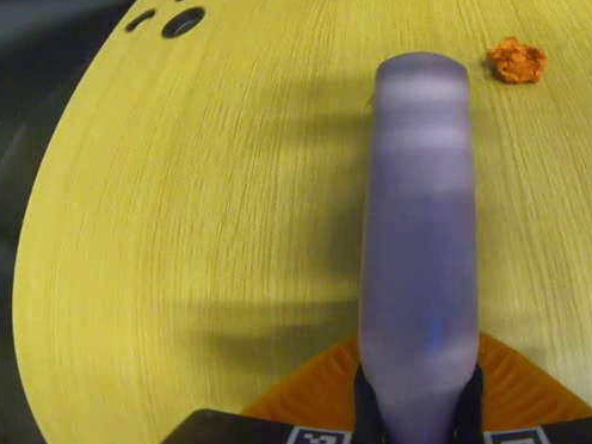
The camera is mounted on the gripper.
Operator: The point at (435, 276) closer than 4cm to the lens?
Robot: no
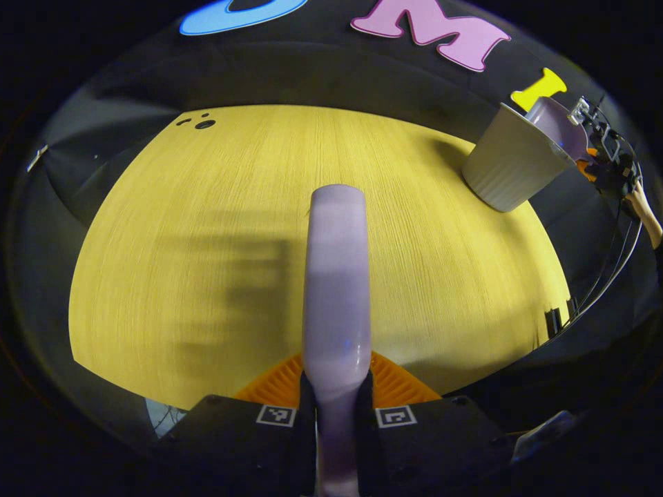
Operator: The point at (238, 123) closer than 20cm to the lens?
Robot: no
